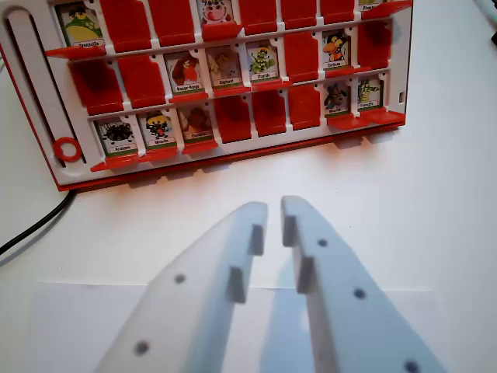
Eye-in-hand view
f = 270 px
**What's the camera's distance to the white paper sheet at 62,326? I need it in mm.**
189 mm.

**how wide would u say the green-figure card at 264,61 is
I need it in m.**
0.023 m.

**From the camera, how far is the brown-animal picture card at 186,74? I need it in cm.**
21.2 cm.

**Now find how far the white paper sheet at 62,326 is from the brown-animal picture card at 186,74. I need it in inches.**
8.1 in.

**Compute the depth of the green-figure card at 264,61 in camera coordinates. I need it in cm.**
21.7 cm.

